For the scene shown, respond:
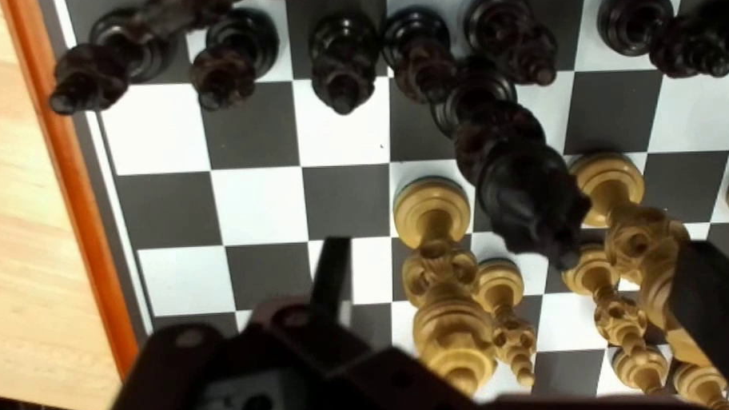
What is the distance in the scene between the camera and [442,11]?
9.00 inches

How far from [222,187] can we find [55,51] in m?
0.083

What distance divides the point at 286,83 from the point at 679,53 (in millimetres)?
147

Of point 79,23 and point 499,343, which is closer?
point 79,23

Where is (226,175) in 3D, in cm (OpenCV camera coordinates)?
(-6.0, -1.3, 26.4)

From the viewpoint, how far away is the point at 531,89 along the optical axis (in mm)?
244

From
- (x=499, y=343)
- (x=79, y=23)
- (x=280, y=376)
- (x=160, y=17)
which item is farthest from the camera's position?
(x=499, y=343)

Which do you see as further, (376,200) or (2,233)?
(2,233)

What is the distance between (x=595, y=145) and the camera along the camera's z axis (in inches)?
10.13

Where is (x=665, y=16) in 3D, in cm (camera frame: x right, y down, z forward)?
(11.5, -7.2, 21.6)

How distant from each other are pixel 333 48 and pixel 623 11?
115 mm

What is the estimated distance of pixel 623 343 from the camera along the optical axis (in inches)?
9.47

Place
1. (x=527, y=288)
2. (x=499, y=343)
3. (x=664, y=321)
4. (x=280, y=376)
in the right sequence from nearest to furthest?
(x=280, y=376) → (x=664, y=321) → (x=499, y=343) → (x=527, y=288)

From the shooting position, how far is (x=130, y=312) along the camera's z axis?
30.0 centimetres

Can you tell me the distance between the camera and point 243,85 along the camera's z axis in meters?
0.192

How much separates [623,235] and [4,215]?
0.281 m

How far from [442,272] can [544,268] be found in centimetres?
9.7

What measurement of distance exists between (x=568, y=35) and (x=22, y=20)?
0.216 metres

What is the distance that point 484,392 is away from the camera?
33.2cm

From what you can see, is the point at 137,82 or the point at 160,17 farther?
the point at 137,82

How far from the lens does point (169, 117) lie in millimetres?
250

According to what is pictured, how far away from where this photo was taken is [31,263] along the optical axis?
0.309 m

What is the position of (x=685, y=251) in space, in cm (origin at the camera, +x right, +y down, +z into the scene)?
(8.5, 1.2, 15.0)
